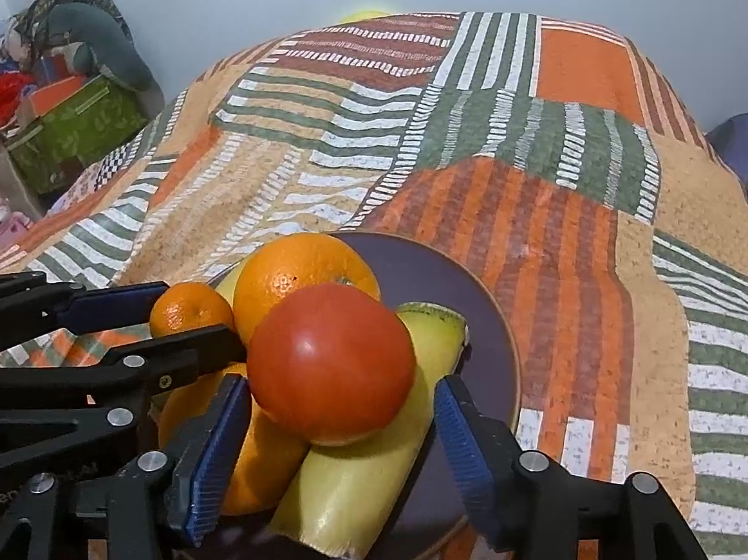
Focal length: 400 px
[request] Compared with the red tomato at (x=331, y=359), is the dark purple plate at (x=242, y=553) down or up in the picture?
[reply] down
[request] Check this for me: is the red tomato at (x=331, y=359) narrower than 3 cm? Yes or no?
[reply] no
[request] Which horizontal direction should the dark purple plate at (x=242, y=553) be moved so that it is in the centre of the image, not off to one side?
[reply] right
